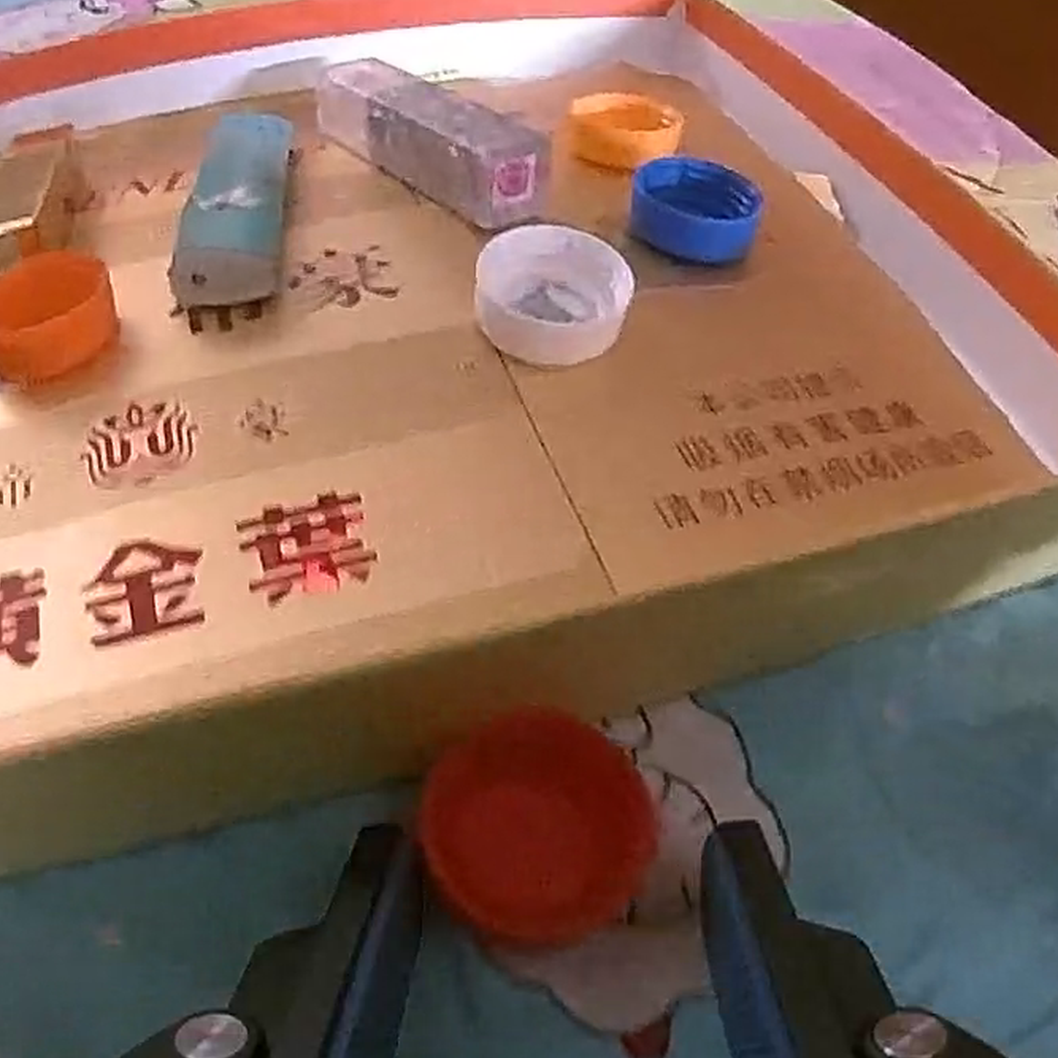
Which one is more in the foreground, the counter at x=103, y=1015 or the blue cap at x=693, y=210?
counter
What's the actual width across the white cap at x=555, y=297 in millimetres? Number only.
31
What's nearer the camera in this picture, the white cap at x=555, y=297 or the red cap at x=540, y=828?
red cap
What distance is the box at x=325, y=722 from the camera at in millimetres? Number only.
114
